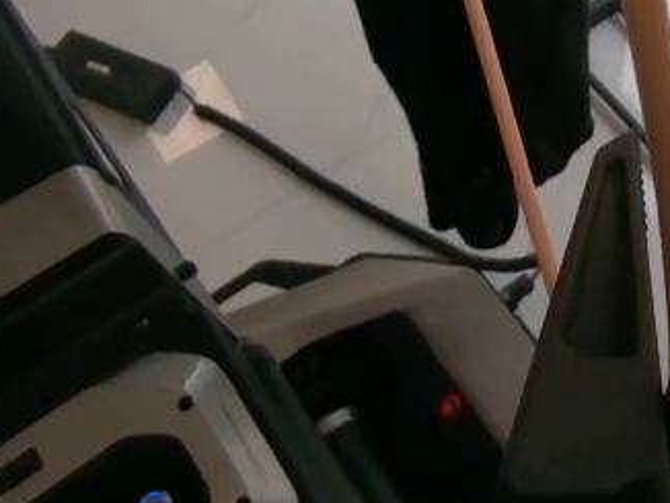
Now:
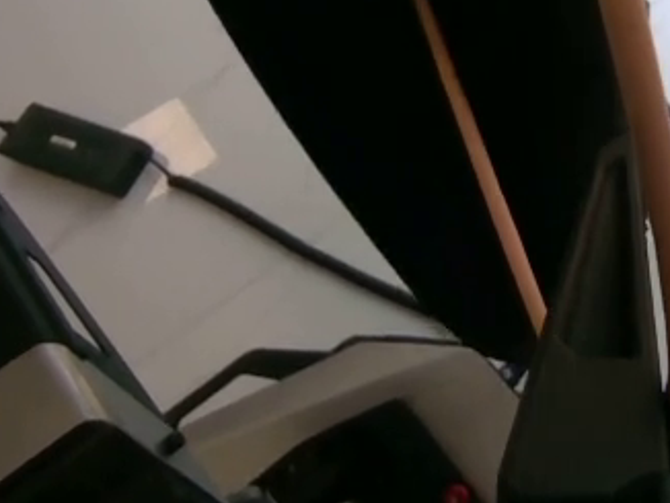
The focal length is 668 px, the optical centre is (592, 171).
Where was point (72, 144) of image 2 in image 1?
[106, 70]
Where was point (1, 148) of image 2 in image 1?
hidden
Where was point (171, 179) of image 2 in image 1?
[197, 109]
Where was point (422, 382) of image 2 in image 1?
[423, 298]
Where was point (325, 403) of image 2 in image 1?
[331, 311]
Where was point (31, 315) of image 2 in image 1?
[67, 141]
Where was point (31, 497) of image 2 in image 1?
[61, 294]
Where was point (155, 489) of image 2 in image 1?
[167, 301]
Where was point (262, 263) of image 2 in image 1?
[279, 192]
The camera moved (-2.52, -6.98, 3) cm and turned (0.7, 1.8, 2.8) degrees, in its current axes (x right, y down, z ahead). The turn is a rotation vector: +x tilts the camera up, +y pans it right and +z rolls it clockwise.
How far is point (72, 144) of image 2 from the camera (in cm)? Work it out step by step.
Match in image 1: (106, 70)
Lens distortion: too large to triangulate
Depth ≈ 100.6 cm
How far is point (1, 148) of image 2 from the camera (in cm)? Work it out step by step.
Match in image 1: hidden, so can't triangulate
Depth ≈ 100.4 cm
